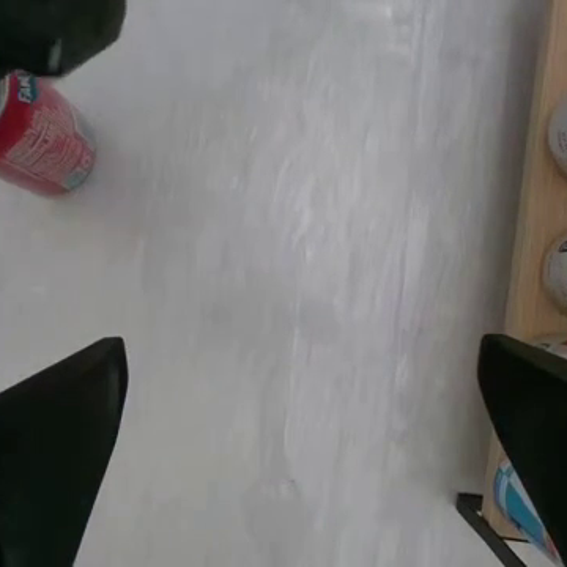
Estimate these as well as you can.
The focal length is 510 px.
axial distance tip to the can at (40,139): 7.1 in.
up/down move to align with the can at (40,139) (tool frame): Up by 1.3 in.
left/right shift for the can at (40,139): Left by 4.8 in.
